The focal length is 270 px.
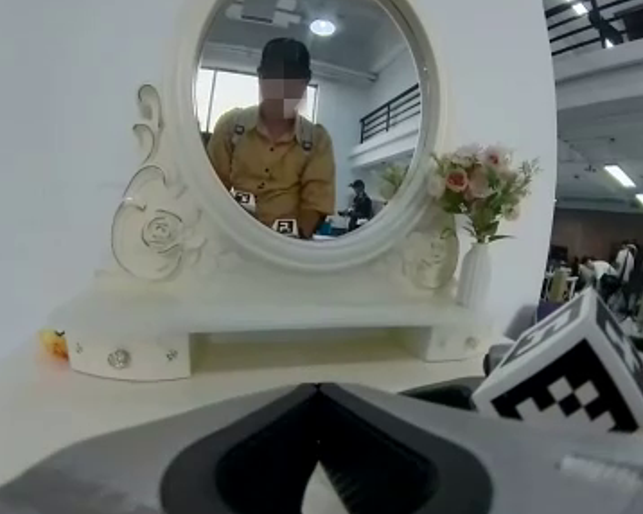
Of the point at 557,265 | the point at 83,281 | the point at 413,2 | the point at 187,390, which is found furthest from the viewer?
the point at 557,265

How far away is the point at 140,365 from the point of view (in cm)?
28.6

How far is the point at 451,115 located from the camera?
1.640ft

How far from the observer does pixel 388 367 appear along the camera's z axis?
16.93 inches

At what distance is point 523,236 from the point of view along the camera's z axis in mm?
685

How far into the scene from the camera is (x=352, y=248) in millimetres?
477

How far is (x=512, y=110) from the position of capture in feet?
1.926

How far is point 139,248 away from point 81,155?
176 millimetres

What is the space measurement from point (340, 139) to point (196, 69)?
27.5cm

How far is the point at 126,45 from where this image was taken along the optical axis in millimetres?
295

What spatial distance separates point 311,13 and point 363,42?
11.7cm

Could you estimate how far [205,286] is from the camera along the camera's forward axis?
41.0 centimetres

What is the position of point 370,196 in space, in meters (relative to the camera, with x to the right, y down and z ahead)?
(0.096, -0.116, 0.512)

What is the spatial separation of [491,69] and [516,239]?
45.7cm

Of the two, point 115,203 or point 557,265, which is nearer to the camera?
point 115,203

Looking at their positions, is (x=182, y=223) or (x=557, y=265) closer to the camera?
(x=182, y=223)

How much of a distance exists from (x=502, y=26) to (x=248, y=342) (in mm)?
1027

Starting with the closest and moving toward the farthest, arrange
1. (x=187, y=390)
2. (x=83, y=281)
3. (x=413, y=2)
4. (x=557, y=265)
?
(x=187, y=390) < (x=83, y=281) < (x=413, y=2) < (x=557, y=265)

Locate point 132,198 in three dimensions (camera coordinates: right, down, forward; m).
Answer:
(-0.281, -0.085, 0.344)

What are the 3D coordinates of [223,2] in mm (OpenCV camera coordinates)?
(-159, -424, 328)

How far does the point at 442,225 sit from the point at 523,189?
17.3 centimetres

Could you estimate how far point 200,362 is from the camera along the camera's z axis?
1.196 ft

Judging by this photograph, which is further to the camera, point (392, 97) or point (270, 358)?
point (392, 97)
